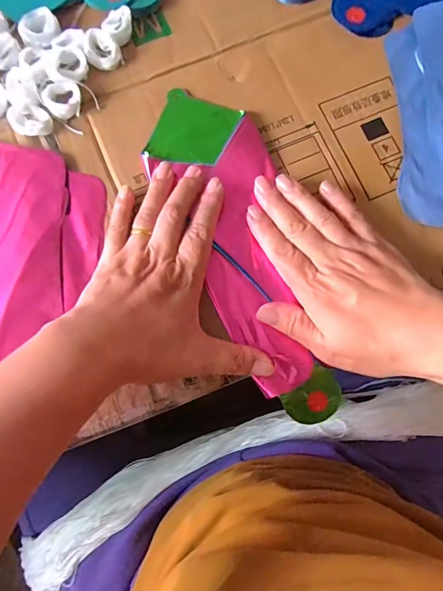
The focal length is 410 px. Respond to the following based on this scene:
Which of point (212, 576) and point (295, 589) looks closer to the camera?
point (295, 589)

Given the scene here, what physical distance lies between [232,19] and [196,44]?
0.039 m

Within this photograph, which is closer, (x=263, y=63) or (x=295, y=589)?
(x=295, y=589)

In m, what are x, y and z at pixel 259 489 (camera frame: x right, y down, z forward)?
(0.031, 0.160, 0.335)

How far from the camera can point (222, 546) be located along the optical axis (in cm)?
29.6

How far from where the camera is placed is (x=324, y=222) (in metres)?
0.283

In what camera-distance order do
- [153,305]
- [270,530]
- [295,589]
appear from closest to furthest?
[295,589] < [153,305] < [270,530]

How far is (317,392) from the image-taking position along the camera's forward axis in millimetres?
295

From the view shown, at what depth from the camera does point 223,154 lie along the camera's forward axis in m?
0.314

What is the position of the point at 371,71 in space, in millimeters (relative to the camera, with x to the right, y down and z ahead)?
(123, -183, 331)

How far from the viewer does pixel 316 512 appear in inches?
11.63

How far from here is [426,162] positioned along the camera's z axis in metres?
0.313

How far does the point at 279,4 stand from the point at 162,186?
19.4cm

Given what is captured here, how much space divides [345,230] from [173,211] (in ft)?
0.391

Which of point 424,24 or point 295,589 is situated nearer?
point 295,589

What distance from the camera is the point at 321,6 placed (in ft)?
1.119

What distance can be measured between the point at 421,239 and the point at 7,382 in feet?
0.948

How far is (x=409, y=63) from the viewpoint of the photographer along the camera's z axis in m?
0.330

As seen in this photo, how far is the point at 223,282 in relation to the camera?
29.8 centimetres

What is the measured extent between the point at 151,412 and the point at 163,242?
0.119 m

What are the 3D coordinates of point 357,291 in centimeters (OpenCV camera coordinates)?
(8.6, -0.3, 25.7)

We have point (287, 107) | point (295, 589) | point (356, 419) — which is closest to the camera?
point (295, 589)

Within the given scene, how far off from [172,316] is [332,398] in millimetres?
134
